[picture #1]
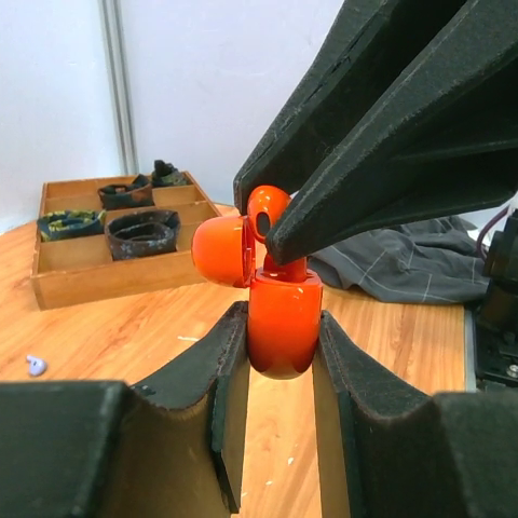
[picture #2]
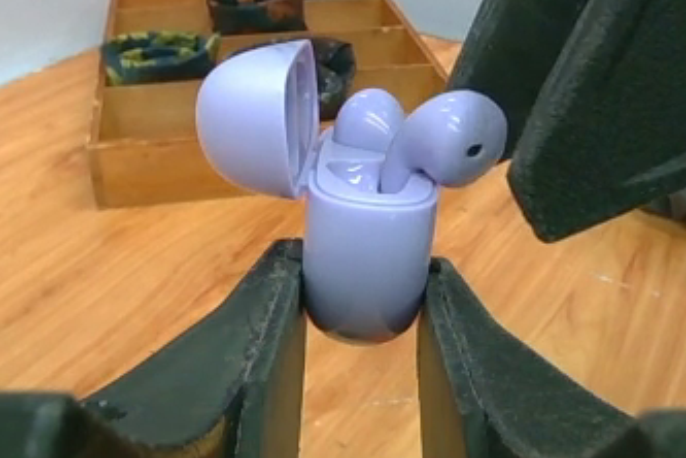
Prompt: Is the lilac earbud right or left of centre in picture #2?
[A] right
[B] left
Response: A

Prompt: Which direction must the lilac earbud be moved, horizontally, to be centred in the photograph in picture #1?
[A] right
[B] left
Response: A

